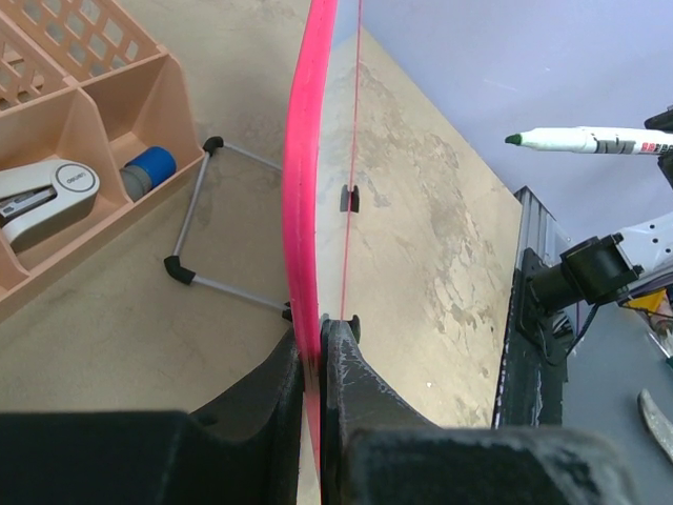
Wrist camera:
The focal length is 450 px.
If a portrait-mode effect kept the foreground crisp and blurred the background, which of the marker at pixel <586, 139> or the stapler at pixel <37, 195> would end up blurrier?
Answer:
the stapler
Which of the two gets the larger horizontal pixel coordinate, the marker at pixel <586, 139> or the stapler at pixel <37, 195>?
Answer:
the marker
After rotating the picture a whole turn, is the stapler at pixel <37, 195> on the left or right of the marker at pixel <586, 139>?
Answer:
left
